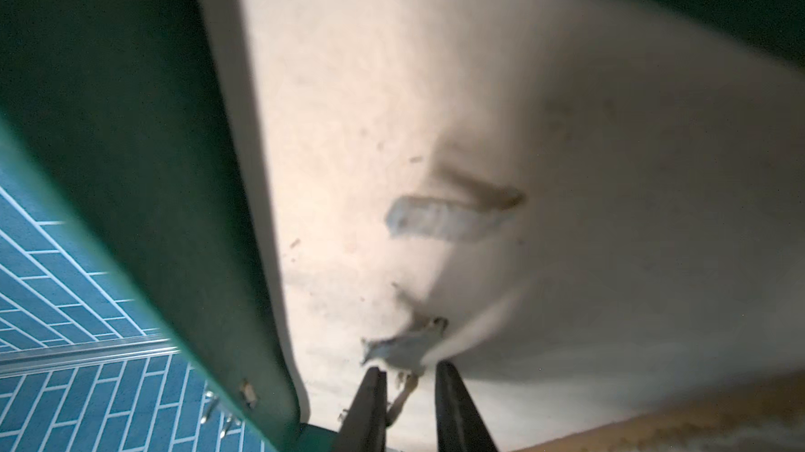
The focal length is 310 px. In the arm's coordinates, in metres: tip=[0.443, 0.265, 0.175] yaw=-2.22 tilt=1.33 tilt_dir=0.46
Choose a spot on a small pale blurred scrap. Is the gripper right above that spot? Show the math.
Small pale blurred scrap: pixel (407, 348)
Where the gripper would land: (405, 377)
Error right in the image ≈ 0.009 m
Error up in the image ≈ 0.013 m
Image right, in the arm's axes = (cos(yaw), sin(yaw)) = (cos(-2.22), sin(-2.22)) = (-0.605, -0.797)
Image up, in the arm's axes = (-sin(yaw), cos(yaw)) = (0.797, -0.605)
Move = error right × image right + error up × image up = 0.009 × (-0.605, -0.797) + 0.013 × (0.797, -0.605) = (0.005, -0.015) m
New position = tip + move = (0.443, 0.265) + (0.005, -0.015) = (0.448, 0.250) m
Distance to move = √(0.005² + (-0.015)²) = 0.016 m
Lined up (within 0.02 m)? 0.016 < 0.02, so yes
